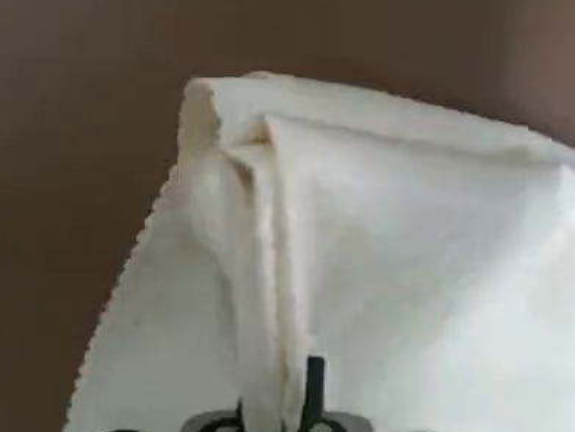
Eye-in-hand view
Input: I'd like the distance from the camera to pixel (x=315, y=325). Use cm.
Output: roughly 18.2 cm
Input: How far does pixel (x=44, y=399) lie from the point of view of this shot? Use cm.
Output: roughly 22.3 cm
Input: Please tell me whether pixel (x=192, y=425) or pixel (x=518, y=273) is farther from the camera.
Output: pixel (x=518, y=273)
